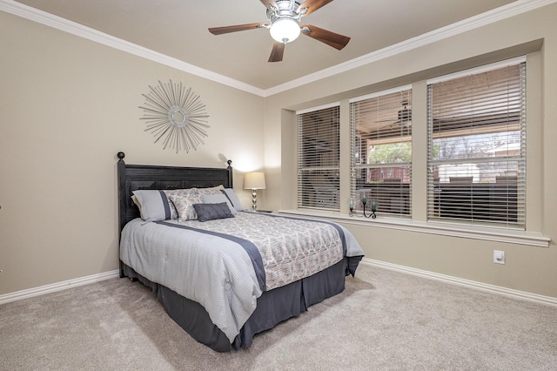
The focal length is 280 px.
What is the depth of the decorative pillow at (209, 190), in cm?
367.2
